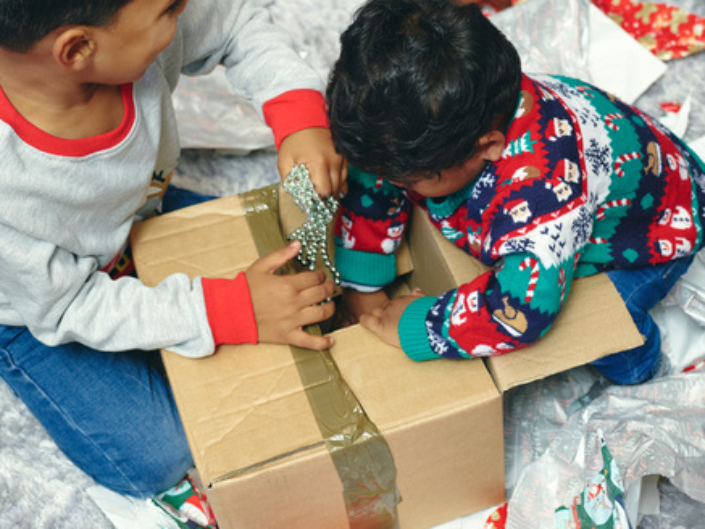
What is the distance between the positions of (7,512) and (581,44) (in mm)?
924

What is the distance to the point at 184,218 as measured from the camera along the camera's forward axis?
97 cm

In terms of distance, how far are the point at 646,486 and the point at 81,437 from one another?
58cm

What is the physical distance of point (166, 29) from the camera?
822 mm

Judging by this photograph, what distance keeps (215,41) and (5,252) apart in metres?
0.34

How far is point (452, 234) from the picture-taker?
94 cm

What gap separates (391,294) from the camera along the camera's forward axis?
3.61 ft

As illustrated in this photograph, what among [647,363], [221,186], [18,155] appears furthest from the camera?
[221,186]

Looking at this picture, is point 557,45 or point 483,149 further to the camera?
point 557,45

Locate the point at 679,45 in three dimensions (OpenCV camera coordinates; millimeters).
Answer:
(467, -312, 1343)

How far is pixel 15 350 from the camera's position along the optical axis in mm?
1016

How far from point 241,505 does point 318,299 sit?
0.19m

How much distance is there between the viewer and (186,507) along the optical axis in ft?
3.33

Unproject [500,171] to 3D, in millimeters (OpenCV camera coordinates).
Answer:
(133, -83, 861)

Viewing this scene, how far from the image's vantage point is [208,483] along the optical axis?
81 centimetres

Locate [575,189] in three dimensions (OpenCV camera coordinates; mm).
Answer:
(197, -66, 846)

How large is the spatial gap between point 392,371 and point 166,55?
0.42 metres

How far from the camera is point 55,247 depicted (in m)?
0.89

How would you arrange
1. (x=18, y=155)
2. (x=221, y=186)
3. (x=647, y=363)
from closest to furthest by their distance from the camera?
(x=18, y=155) < (x=647, y=363) < (x=221, y=186)

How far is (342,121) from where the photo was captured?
2.69ft

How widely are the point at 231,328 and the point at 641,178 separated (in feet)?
1.37

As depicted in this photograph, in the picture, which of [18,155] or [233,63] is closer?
[18,155]

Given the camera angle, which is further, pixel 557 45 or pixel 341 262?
pixel 557 45
